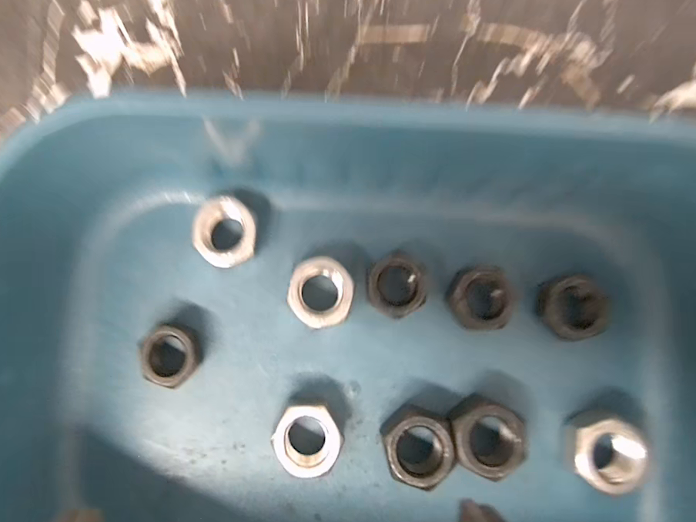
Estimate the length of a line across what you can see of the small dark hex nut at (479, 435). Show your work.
Physical size ~ 2.8 cm
Edges: (451, 424), (526, 455)
Apparent size = sqrt((526 - 451)**2 + (455 - 424)**2) = 81 px
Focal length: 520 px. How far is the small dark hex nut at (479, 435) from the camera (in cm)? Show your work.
Distance from the camera = focal length * physical size / apparent size = 520 * 2.8 / 81 = 18.0 cm
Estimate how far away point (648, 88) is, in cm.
20.1
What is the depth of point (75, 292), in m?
0.199
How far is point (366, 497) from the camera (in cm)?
19.2
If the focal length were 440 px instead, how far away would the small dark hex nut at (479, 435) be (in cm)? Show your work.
Distance from the camera = focal length * physical size / apparent size = 440 * 2.8 / 81 = 15.2 cm
